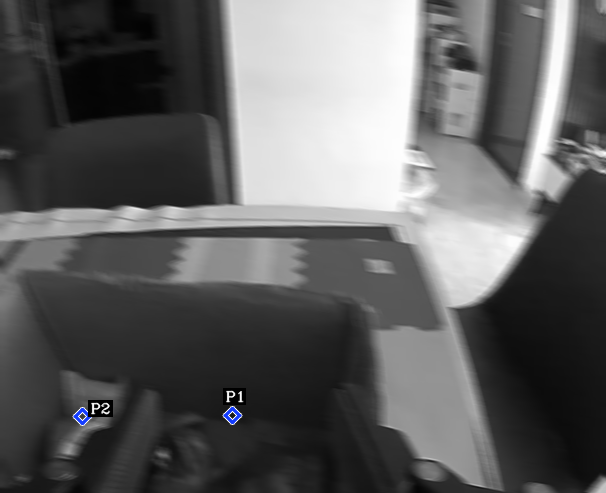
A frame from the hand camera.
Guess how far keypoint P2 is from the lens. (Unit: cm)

approximately 24.6 centimetres

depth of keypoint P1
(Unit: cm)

approximately 29.4 centimetres

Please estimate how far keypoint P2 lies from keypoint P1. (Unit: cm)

approximately 11.9 centimetres

